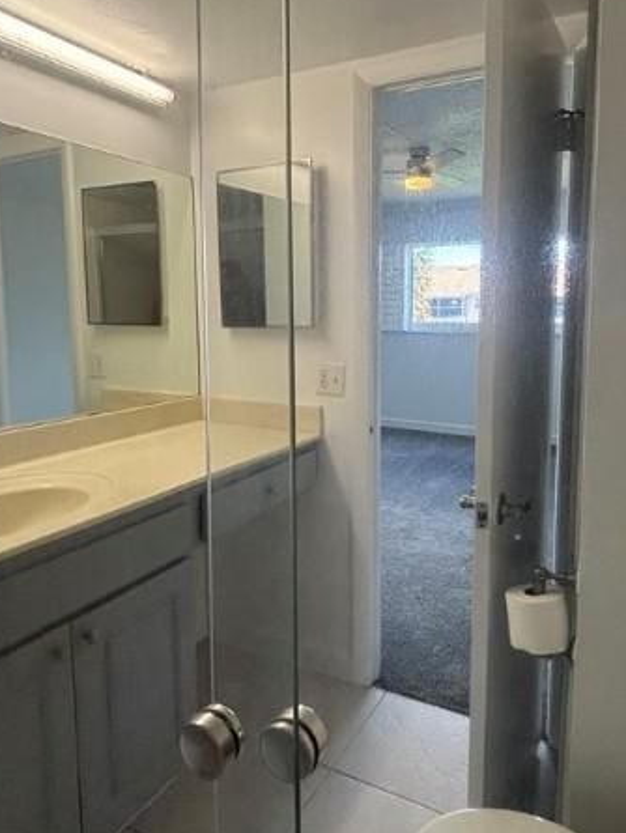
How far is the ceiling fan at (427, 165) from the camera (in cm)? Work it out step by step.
Edges: (381, 158), (464, 158)
Real size ≈ 29.5 cm
Size in pixels = 464 - 381 = 83 px
Focal length ≈ 560 px
Depth = focal length * real size / size in pixels = 560 * 29.5 / 83 = 199.0 cm
